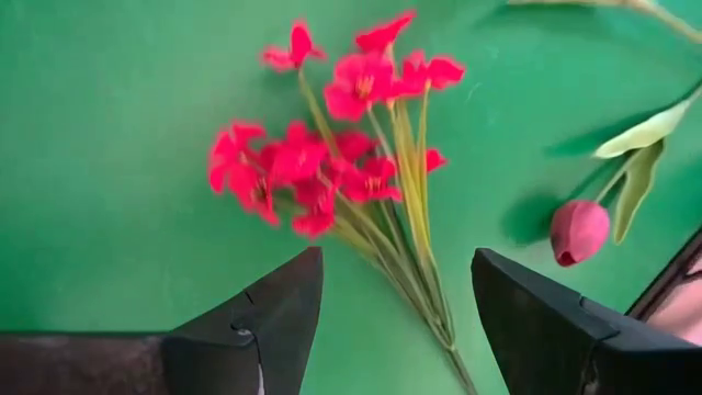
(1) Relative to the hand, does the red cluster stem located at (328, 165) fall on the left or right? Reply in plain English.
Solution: That's left.
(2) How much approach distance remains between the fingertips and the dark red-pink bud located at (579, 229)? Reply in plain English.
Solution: 4.3 inches from the fingertips.
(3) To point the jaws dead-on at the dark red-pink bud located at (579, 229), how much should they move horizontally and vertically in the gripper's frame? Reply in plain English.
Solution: Move the gripper 5.3 inches to the right and 1.5 inches down.
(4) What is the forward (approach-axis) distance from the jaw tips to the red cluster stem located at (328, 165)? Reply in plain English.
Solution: 3.1 inches ahead.
